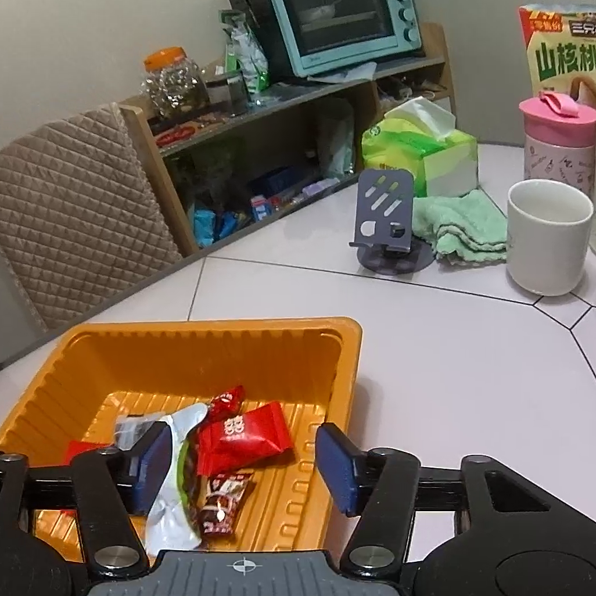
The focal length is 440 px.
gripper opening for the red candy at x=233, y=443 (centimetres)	4
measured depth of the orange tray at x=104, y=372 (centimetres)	40
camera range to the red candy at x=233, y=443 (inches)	12
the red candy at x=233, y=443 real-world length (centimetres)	7
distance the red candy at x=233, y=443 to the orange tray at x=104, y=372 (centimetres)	17
